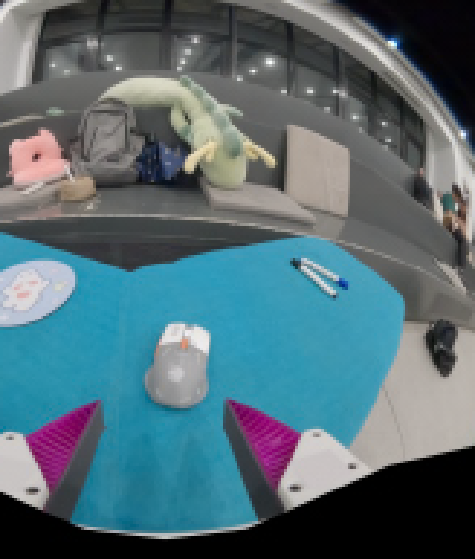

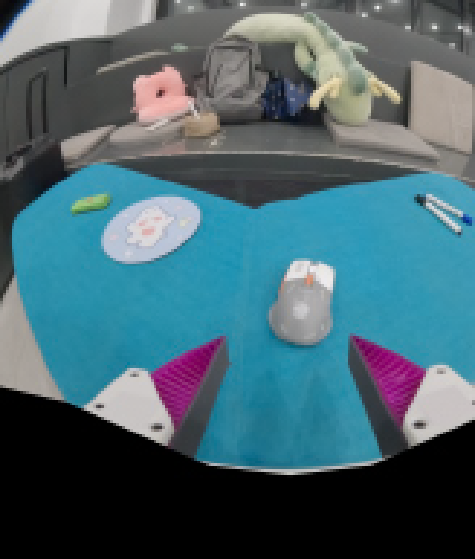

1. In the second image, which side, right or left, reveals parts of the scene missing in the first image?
Left
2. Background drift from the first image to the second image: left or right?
Right
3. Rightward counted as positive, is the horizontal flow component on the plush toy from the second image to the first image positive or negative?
Negative
